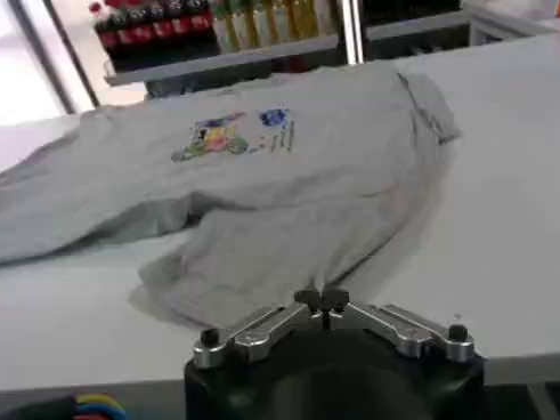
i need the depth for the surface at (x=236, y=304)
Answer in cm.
It's about 25.2 cm away.
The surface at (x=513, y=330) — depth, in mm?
About 187 mm.
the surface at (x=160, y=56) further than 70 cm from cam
Yep
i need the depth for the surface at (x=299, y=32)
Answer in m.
1.329 m, roughly.
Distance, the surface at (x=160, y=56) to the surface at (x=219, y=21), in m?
Roughly 0.273 m.
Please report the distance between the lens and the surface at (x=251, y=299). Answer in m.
About 0.253 m from the camera.
